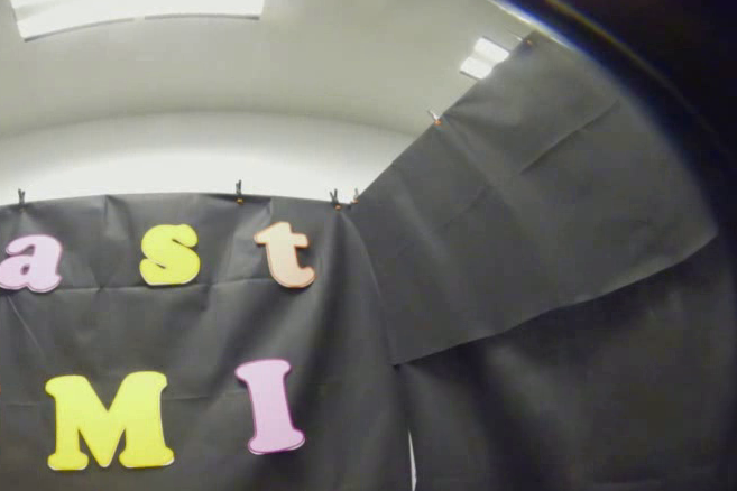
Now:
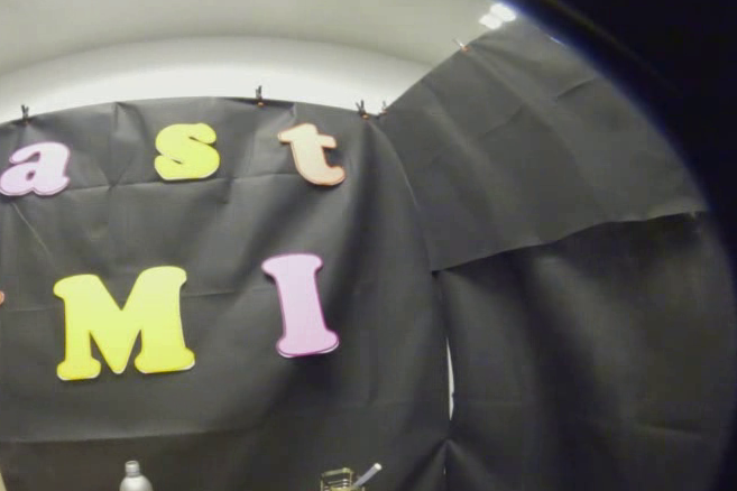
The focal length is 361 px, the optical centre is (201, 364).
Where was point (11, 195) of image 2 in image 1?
[7, 289]
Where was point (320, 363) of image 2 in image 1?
[288, 457]
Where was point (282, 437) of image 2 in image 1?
out of view
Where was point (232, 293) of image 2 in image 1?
[208, 397]
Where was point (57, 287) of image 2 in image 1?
[49, 385]
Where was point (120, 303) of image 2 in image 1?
[106, 404]
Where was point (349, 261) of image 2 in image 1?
[317, 360]
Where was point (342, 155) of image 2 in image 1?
[314, 252]
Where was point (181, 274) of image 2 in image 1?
[162, 379]
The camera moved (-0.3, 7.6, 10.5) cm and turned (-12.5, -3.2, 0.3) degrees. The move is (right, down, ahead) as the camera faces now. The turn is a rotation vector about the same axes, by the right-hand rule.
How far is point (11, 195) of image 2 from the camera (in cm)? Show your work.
In image 1: (7, 289)
Lens distortion: too large to triangulate
Depth by eye ≈ 79.6 cm
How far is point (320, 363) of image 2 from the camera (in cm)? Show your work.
In image 1: (288, 457)
Lens distortion: too large to triangulate
Depth by eye ≈ 80.3 cm
